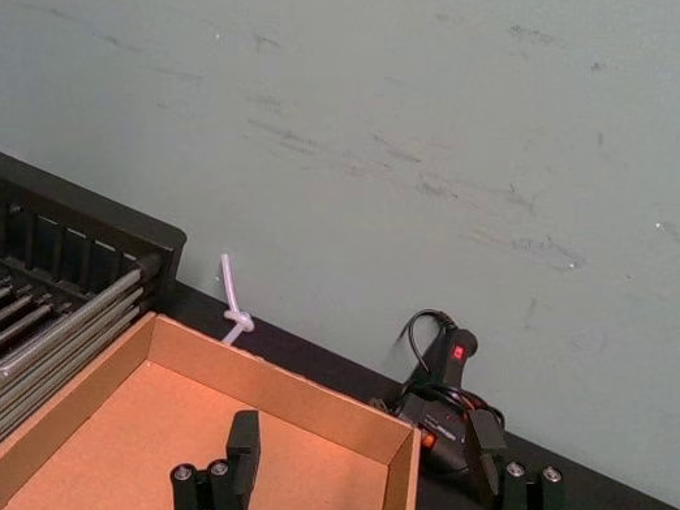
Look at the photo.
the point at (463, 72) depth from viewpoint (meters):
0.357
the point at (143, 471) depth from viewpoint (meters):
0.288
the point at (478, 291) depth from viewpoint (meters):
0.413
